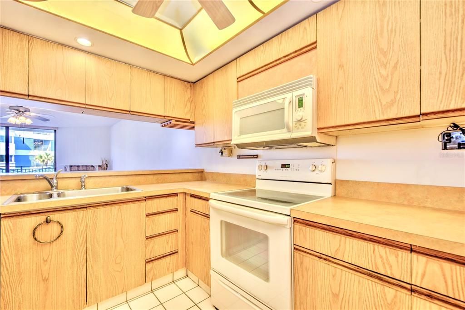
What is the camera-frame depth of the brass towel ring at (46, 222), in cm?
128.4
